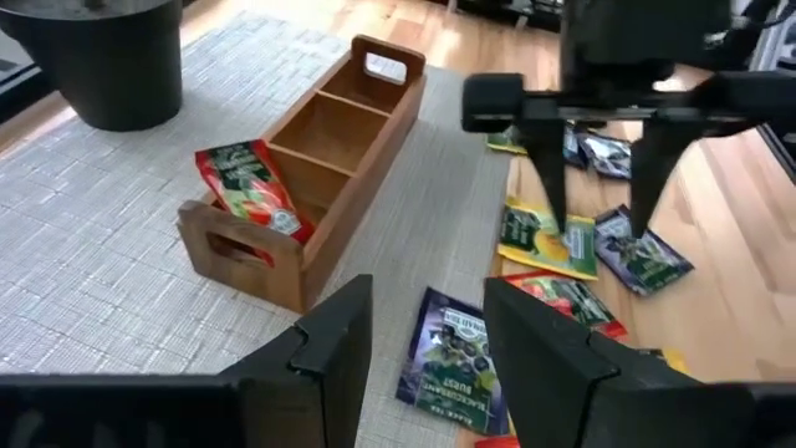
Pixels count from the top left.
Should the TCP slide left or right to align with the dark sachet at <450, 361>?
right

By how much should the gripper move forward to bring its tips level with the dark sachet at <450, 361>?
10.5 centimetres

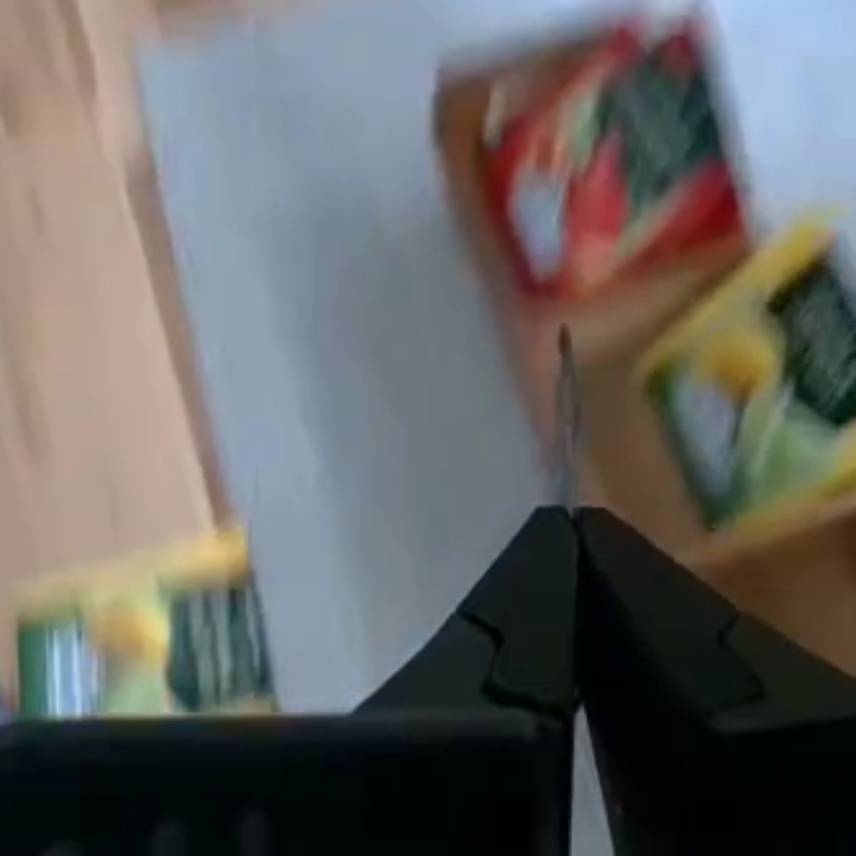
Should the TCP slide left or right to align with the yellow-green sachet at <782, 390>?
right

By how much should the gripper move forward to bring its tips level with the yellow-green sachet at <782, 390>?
11.1 centimetres

